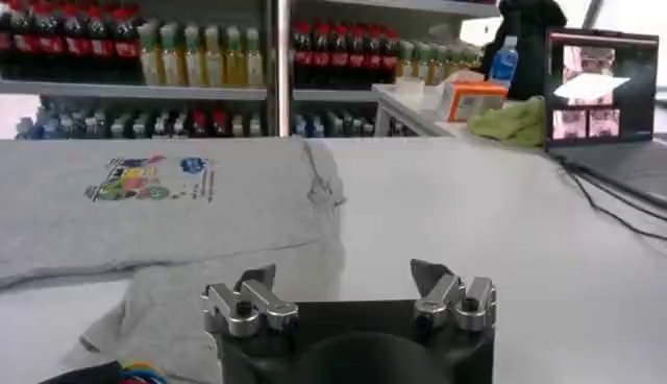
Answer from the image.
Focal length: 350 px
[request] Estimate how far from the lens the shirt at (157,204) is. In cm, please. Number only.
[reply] 41.9
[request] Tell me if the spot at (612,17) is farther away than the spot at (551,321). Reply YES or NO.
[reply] YES
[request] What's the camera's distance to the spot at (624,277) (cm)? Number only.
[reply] 37.0
